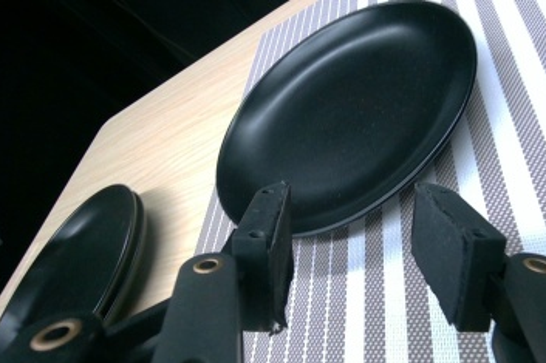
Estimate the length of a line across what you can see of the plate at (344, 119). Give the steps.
True size ≈ 20.2 cm
Edges: (225, 208), (467, 30)
Size in the image = √((467 − 225)² + (208 − 30)²) = 300 px
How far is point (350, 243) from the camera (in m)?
0.21
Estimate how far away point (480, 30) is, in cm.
23.9
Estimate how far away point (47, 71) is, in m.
1.34
